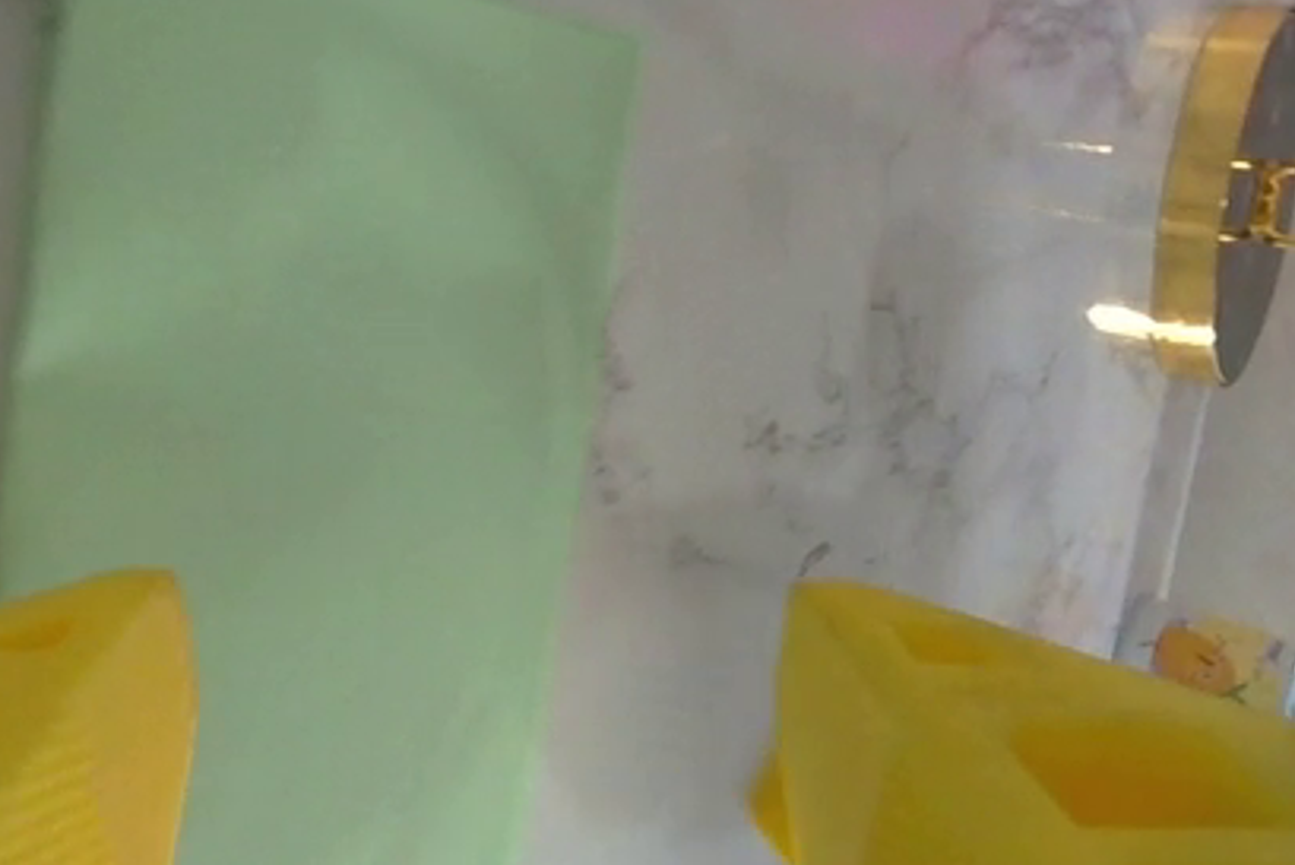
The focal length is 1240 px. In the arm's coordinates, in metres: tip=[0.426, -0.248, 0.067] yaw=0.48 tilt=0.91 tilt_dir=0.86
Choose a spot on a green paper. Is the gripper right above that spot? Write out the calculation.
Green paper: pixel (305, 372)
Where the gripper would land: (94, 464)
Error right in the picture ≈ 0.029 m
Error up in the picture ≈ 0.003 m
Picture right, in the arm's axes = (cos(yaw), sin(yaw)) = (cos(0.48), sin(0.48)) = (0.887, 0.462)
Picture up, in the arm's axes = (-sin(yaw), cos(yaw)) = (-0.462, 0.887)
Move = error right × picture right + error up × picture up = 0.029 × (0.887, 0.462) + 0.003 × (-0.462, 0.887) = (0.024, 0.016) m
New position = tip + move = (0.426, -0.248) + (0.024, 0.016) = (0.450, -0.232) m
Length of the move = √(0.024² + 0.016²) = 0.029 m
Lined up (within 0.02 m)? 0.029 ≥ 0.02, so no
